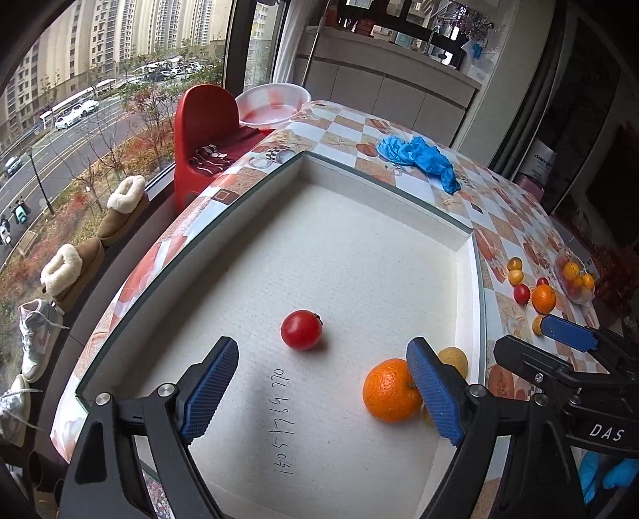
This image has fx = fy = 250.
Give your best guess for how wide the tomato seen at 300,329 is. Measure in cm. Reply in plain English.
Something like 2.4 centimetres.
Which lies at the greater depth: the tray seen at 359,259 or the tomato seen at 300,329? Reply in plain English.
Farther: the tray
